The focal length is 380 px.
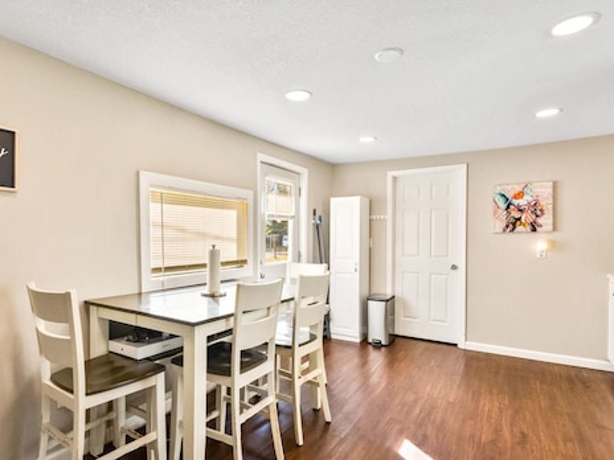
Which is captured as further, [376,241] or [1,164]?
[376,241]

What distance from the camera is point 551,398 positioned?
10.7 feet

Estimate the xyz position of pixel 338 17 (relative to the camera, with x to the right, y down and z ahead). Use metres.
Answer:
(0.13, -0.95, 1.81)

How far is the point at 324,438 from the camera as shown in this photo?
97.3 inches

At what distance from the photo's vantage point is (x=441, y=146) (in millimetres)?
4385

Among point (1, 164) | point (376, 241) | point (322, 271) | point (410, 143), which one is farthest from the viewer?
point (376, 241)

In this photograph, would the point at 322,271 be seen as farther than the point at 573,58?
Yes

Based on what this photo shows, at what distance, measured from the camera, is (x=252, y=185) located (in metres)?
3.75

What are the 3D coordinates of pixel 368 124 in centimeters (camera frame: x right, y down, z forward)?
(52, -92, 354)

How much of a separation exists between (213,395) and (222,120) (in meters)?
2.30

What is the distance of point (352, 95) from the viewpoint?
111 inches

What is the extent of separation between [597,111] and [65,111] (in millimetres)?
3868

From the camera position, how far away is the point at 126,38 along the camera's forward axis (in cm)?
191

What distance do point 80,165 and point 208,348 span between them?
4.40 ft

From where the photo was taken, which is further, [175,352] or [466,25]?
[175,352]

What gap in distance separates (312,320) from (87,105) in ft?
6.41

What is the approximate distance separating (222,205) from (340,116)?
1242 mm

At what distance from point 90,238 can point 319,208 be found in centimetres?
321

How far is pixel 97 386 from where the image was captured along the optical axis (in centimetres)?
166

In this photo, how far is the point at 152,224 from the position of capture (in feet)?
8.66

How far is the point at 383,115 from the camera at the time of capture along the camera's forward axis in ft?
10.8

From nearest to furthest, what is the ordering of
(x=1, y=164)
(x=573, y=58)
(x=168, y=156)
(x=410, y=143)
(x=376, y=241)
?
(x=1, y=164), (x=573, y=58), (x=168, y=156), (x=410, y=143), (x=376, y=241)

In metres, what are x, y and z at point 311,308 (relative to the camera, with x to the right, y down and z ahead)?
(0.02, 0.52, 2.52)
